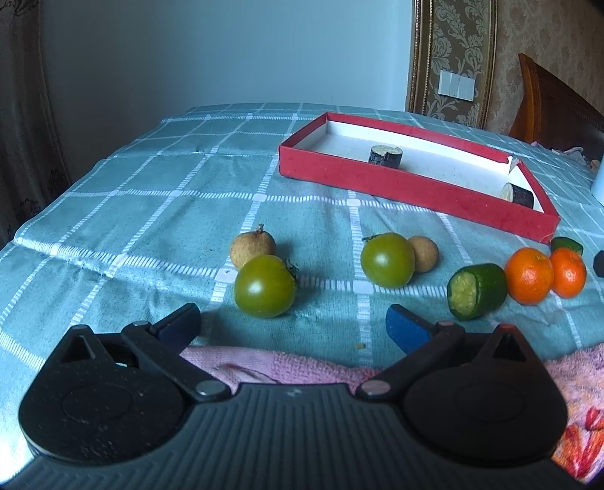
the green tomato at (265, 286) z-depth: 14.0 cm
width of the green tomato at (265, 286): 3.3 cm
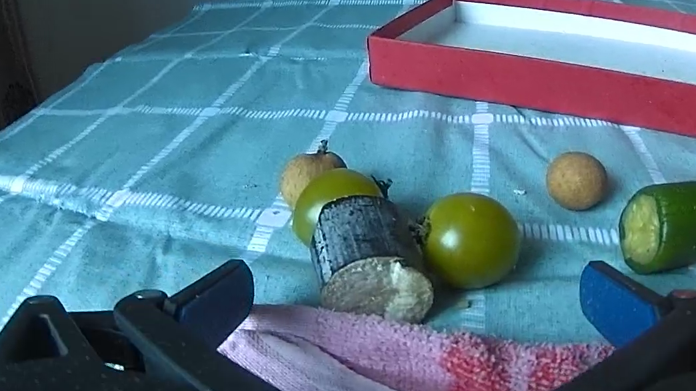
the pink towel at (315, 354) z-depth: 13.0 cm
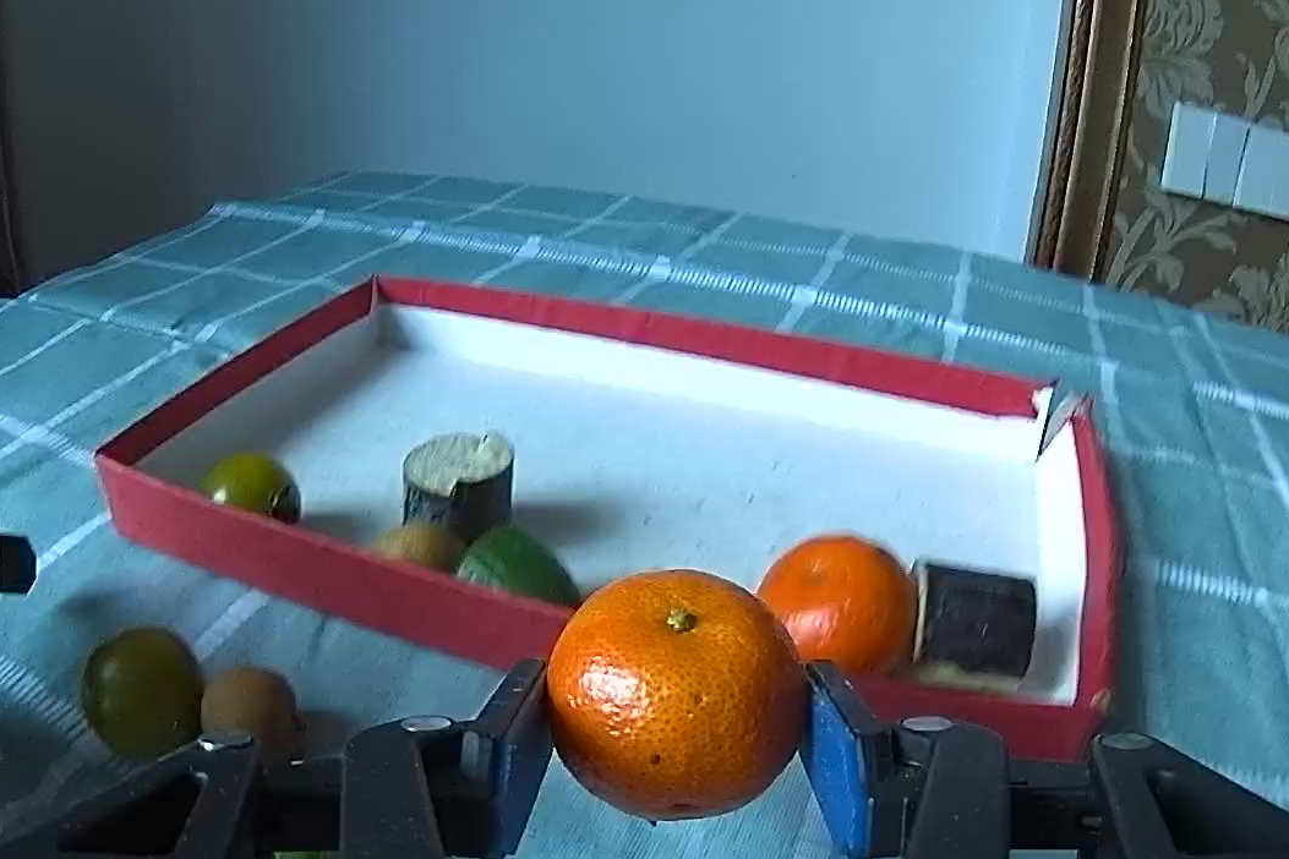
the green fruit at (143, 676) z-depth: 19.3 cm
